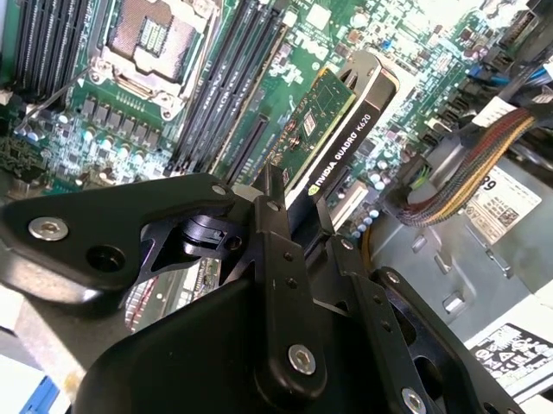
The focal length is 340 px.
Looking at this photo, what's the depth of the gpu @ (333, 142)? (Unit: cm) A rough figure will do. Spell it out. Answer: twelve centimetres
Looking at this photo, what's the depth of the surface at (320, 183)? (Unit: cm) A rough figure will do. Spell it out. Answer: thirteen centimetres
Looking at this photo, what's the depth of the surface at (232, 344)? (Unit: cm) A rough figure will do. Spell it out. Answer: seven centimetres
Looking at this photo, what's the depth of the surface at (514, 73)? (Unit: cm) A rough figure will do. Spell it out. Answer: twenty-two centimetres
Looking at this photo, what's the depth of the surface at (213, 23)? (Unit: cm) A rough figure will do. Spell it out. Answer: twenty-three centimetres
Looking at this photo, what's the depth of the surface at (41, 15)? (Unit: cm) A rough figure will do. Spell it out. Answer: twenty-three centimetres
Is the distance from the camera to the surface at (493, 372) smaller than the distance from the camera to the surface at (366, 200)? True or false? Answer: true
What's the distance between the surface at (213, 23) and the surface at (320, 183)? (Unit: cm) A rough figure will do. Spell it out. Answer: seventeen centimetres
